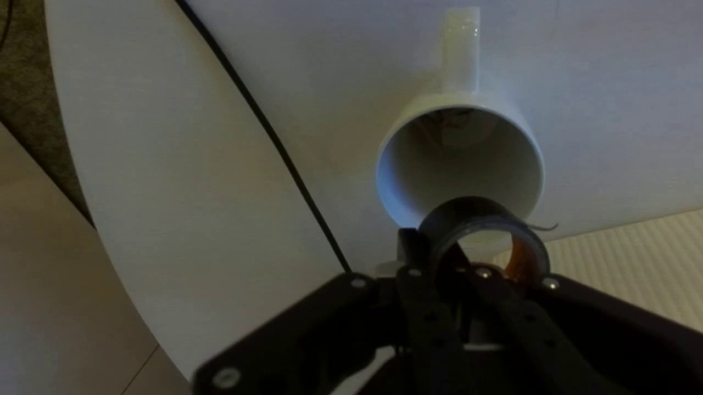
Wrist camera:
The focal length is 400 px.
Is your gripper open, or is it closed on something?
Closed on a ring-shaped object
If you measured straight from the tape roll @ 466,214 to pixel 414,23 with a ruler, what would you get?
~6.5 inches
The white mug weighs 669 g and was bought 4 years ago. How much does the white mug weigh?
The white mug weighs 669 g.
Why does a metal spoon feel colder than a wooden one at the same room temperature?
Metal conducts heat away from your hand faster than wood does.
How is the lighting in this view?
The scene is rather dim, and the gripper looks almost black.
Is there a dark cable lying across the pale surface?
Yes, there is.
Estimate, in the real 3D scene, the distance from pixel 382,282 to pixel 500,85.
About 7.7 inches.
